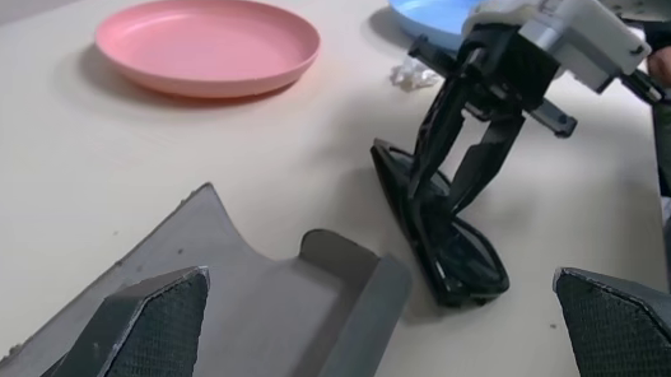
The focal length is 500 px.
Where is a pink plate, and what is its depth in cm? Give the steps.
Location: (201, 47)
Opposite edges: (98, 47), (318, 47)
Size in the image = 318 - 98 = 220 px
Physical size: about 18.0 cm
Distance from the camera = focal length * physical size / size in the image = 500 * 18.0 / 220 = 40.9 cm
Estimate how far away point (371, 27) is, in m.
0.544
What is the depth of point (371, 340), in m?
0.201
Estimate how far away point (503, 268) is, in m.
0.261
